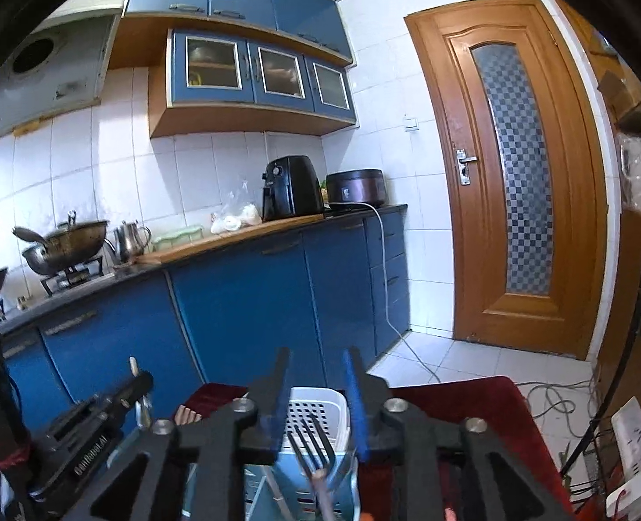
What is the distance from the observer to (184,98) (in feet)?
2.477

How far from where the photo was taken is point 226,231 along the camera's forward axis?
997 millimetres

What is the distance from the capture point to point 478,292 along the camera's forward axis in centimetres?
123.2

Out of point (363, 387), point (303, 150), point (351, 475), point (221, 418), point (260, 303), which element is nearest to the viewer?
point (221, 418)

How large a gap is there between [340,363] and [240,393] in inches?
29.57

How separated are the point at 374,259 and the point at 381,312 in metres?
0.288

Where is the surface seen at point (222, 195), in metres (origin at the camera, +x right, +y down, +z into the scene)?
(-0.471, -0.324, 1.217)

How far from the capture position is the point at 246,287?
764mm

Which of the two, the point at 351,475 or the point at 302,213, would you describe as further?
the point at 302,213

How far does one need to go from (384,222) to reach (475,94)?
2.764 feet

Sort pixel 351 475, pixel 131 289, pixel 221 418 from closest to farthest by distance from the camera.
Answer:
1. pixel 221 418
2. pixel 351 475
3. pixel 131 289

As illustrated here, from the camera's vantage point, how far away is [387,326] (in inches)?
54.18

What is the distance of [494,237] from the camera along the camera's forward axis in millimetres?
1118

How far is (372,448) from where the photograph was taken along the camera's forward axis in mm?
62

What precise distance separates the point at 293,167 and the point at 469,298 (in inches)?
43.15

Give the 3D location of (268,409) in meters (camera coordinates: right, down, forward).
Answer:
(-0.016, 0.046, 0.074)

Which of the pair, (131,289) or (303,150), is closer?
(131,289)

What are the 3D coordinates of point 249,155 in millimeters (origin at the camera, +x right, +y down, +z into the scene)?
(-370, -560, 1313)

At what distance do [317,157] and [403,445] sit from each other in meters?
1.771

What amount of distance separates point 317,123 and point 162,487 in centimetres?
157.3

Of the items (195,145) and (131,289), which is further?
(195,145)

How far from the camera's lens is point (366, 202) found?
1.326m

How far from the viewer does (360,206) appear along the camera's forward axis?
128.5cm
